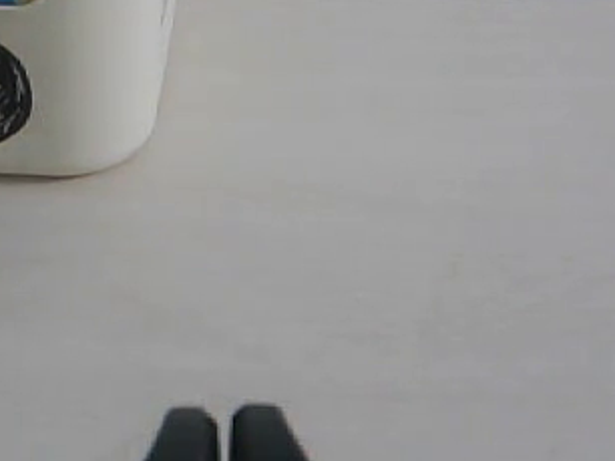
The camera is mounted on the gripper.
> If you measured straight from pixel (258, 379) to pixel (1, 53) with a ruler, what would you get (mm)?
approximately 182 millimetres
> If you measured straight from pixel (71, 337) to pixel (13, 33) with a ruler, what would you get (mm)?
approximately 134 millimetres
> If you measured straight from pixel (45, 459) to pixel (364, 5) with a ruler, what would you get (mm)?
approximately 416 millimetres
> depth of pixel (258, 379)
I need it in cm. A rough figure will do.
approximately 37 centimetres
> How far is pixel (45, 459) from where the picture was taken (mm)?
approximately 336 millimetres
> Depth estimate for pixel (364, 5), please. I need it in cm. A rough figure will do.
approximately 66 centimetres
